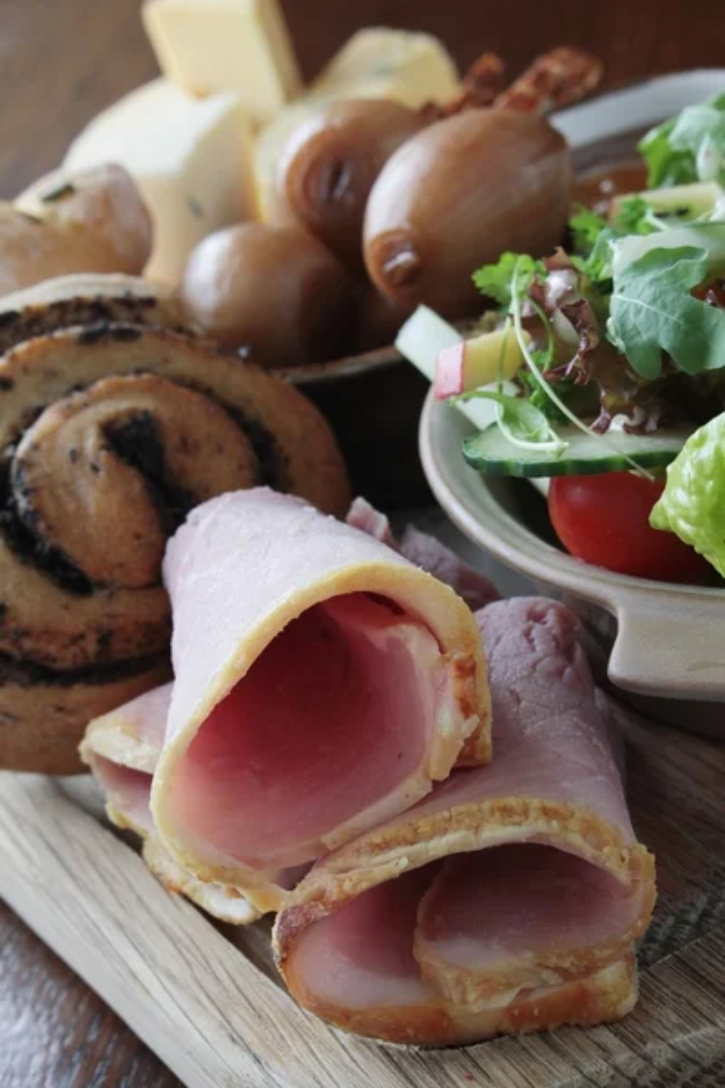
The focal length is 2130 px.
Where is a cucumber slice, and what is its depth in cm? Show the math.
Pixel: (575, 454)
Endpoints: (466, 457), (682, 446)
Apparent size = √((682 - 466)² + (457 - 446)²) = 216 px
True size ≈ 3.8 cm
Depth = focal length × true size / apparent size = 2130 × 3.8 / 216 = 37.5 cm
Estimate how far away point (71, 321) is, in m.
0.44
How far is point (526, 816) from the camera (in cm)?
33.9
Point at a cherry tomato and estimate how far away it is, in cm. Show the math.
Pixel: (620, 526)
Endpoints: (551, 485), (704, 579)
Apparent size = √((704 - 551)² + (579 - 485)²) = 180 px
True size ≈ 3.2 cm
Depth = focal length × true size / apparent size = 2130 × 3.2 / 180 = 37.9 cm
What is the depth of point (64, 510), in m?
0.41
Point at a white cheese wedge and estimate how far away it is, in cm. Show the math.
Pixel: (176, 164)
Endpoints: (131, 93), (218, 229)
Apparent size = √((218 - 131)² + (229 - 93)²) = 161 px
True size ≈ 4.5 cm
Depth = focal length × true size / apparent size = 2130 × 4.5 / 161 = 59.5 cm
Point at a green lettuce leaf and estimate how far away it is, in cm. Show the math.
Pixel: (504, 276)
Endpoints: (479, 289), (541, 262)
Apparent size = √((541 - 479)² + (289 - 262)²) = 68 px
True size ≈ 1.3 cm
Depth = focal length × true size / apparent size = 2130 × 1.3 / 68 = 40.7 cm
